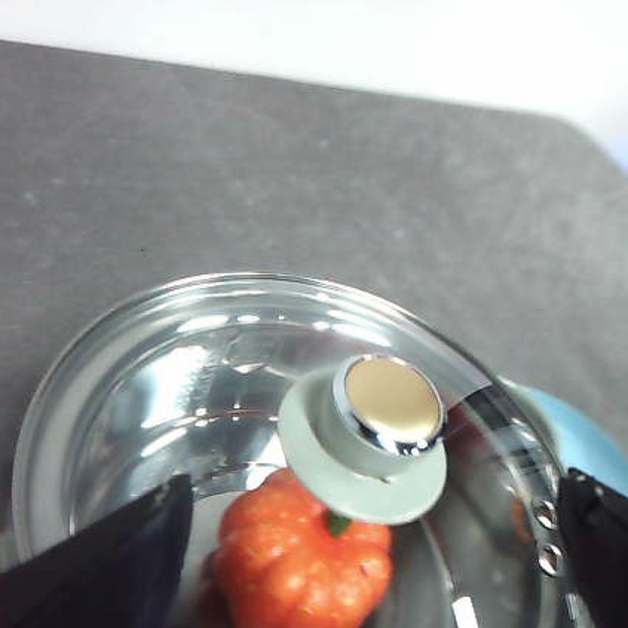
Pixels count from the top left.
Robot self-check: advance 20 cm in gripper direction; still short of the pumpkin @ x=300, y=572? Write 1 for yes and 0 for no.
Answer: 0
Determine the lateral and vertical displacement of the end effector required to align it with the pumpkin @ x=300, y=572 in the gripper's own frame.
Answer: 3.3 cm to the left and 11.3 cm down
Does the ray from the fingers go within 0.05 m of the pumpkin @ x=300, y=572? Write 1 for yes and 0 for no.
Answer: 0
